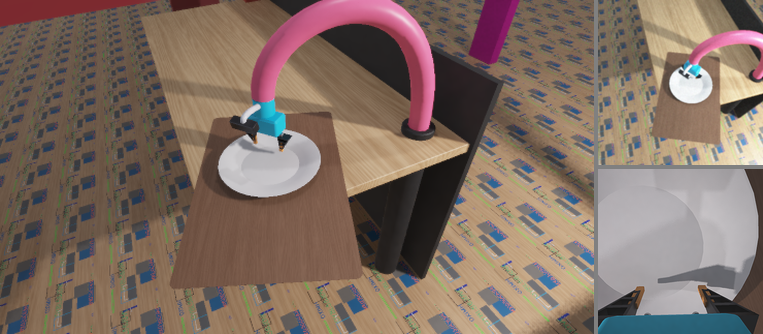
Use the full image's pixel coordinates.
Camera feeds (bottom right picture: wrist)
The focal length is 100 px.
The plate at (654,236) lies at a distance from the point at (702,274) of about 8 centimetres.
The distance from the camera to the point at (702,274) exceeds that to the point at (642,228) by 2 centimetres.
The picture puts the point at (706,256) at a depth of 13 centimetres.
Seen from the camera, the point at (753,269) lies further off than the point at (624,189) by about 5 centimetres.
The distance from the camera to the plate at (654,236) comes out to 12 centimetres.
